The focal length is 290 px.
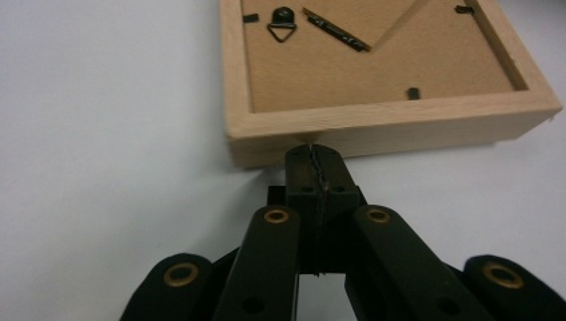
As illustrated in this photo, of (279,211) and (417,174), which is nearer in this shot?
(279,211)

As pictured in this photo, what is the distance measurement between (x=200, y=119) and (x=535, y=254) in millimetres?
147

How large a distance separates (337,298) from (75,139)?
125 millimetres

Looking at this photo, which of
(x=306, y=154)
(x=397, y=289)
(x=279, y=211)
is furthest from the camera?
(x=306, y=154)

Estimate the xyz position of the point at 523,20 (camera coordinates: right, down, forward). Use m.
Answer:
(0.143, -0.082, 0.170)

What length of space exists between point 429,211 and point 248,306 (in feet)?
0.31

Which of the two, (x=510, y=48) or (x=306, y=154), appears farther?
(x=510, y=48)

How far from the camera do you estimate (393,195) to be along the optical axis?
11.9 cm

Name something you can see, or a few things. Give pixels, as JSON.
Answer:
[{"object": "triangular hanger", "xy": [282, 26]}, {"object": "folded stand strut", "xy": [338, 31]}]

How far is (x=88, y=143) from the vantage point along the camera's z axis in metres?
0.12

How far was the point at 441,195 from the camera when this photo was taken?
0.12 meters

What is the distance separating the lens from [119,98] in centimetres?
13.4

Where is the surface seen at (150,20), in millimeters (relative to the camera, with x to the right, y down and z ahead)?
(-71, -76, 156)

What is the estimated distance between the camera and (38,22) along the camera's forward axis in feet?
0.50

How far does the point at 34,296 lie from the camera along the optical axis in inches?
3.84

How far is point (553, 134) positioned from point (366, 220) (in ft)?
0.43

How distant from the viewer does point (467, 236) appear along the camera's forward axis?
0.11 m

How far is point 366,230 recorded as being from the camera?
63 millimetres
